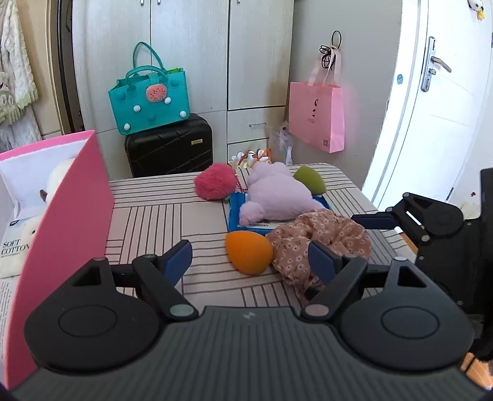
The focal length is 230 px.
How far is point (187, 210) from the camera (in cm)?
28.8
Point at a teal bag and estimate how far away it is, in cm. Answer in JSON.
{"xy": [154, 99], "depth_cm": 73.6}
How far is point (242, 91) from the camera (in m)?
1.067
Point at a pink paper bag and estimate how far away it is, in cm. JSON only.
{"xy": [315, 103], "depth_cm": 86.2}
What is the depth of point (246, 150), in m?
1.281
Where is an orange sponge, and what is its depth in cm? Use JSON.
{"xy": [249, 250], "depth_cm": 20.9}
